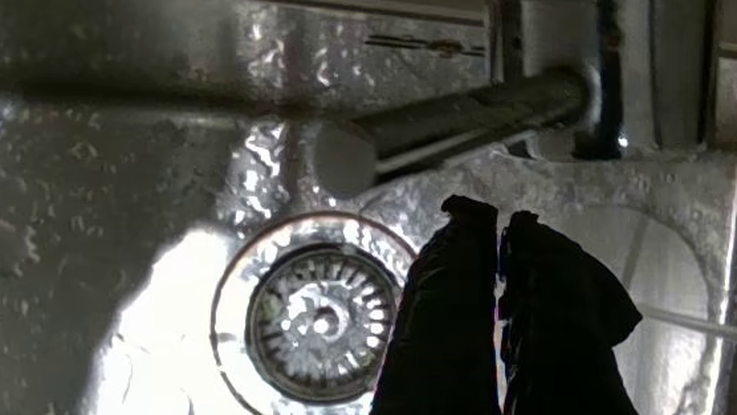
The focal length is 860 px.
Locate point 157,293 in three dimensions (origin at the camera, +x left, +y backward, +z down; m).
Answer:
(0.099, -0.411, 0.041)

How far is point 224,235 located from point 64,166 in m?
0.077

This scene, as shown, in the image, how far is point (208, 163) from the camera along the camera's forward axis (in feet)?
1.349

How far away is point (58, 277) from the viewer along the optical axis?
1.312 ft

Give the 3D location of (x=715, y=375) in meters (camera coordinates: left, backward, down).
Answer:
(-0.200, -0.481, 0.097)

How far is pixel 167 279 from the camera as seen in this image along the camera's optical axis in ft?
1.351

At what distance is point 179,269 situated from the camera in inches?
16.25

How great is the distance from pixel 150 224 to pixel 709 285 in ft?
0.999

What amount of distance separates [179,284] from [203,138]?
0.228 feet

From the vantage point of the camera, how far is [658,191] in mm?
468

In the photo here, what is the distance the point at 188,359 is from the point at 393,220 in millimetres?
121

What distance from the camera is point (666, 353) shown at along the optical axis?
47.6 cm

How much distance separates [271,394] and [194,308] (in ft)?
0.191

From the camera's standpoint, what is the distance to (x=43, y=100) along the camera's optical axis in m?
0.391

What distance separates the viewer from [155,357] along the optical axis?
1.356 ft

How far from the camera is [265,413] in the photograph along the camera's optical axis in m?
0.428

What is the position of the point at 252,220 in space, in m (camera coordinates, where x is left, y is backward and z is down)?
(0.055, -0.419, 0.007)

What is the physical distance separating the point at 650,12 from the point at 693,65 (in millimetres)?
14
